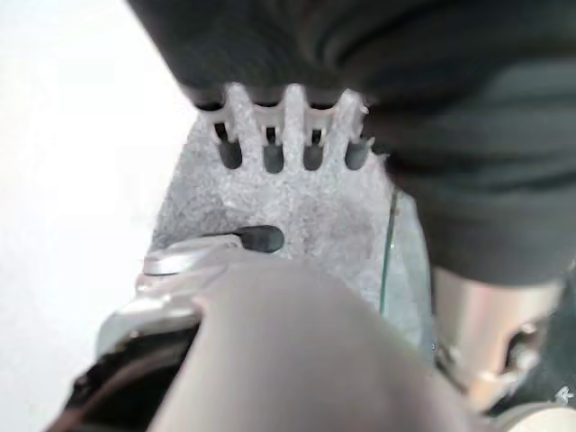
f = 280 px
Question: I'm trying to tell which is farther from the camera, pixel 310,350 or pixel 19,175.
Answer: pixel 19,175

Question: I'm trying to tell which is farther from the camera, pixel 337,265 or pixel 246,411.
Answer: pixel 337,265

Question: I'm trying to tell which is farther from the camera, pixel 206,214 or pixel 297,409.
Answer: pixel 206,214

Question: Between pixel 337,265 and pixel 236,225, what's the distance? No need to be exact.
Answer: 11 inches

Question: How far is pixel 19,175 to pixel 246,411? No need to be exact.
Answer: 32 inches

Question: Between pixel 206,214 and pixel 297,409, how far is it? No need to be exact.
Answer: 25 inches

